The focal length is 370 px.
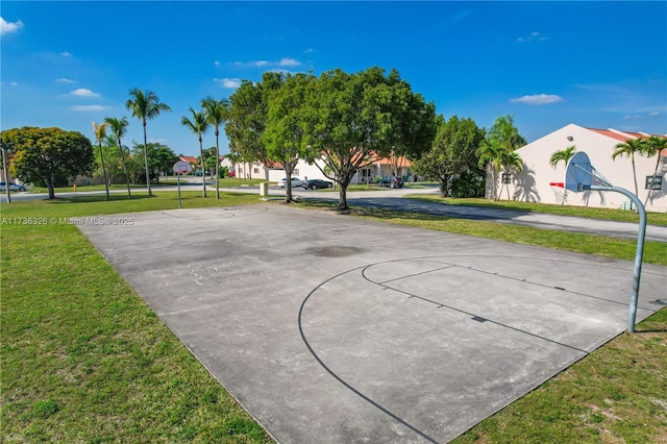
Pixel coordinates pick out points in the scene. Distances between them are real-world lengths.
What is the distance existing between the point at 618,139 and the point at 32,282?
28294 millimetres

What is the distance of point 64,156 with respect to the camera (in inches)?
1126

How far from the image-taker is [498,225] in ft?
53.9

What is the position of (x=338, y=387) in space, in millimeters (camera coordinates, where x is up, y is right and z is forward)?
(-1868, 53, 4223)

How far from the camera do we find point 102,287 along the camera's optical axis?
7848 millimetres

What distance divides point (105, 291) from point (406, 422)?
6664 mm

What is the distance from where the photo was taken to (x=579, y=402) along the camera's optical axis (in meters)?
3.94

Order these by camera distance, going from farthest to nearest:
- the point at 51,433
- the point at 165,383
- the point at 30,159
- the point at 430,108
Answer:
the point at 30,159 > the point at 430,108 > the point at 165,383 > the point at 51,433

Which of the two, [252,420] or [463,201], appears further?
[463,201]

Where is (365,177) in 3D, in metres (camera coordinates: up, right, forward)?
(6.69, 4.80, 56.44)

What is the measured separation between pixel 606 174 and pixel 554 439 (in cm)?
2416

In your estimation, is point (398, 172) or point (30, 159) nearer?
point (30, 159)

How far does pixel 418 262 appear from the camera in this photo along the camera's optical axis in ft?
32.1

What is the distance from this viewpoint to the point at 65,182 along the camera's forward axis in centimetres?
5284

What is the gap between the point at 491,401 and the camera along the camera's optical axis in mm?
3955

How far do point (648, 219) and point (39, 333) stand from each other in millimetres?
24053

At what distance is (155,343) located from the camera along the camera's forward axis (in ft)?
17.4

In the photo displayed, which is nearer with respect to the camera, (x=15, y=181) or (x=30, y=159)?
(x=30, y=159)

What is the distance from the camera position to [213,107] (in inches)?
1171

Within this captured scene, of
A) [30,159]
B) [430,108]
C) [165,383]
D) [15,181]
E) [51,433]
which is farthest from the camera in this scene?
[15,181]

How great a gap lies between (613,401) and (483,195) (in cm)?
2965

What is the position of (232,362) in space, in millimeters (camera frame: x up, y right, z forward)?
(-1794, -1287, 4781)

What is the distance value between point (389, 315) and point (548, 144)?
80.4 ft
